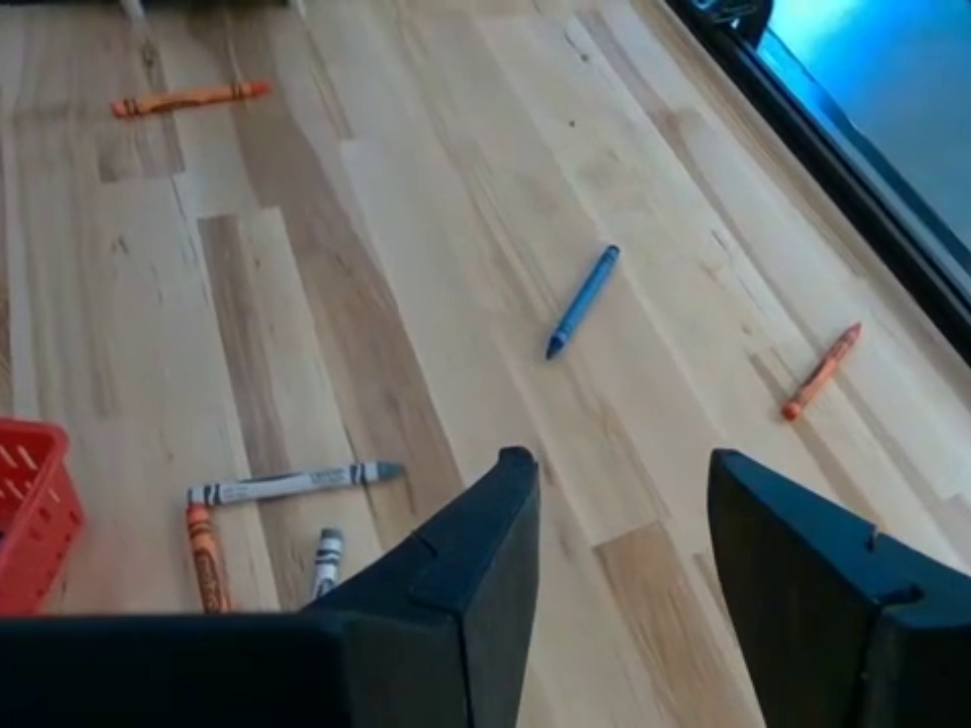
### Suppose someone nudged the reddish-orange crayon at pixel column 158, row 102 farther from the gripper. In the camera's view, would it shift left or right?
Left.

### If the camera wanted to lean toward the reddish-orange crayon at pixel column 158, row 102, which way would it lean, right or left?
Left.

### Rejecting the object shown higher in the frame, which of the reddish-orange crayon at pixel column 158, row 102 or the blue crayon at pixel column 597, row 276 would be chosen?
The blue crayon.

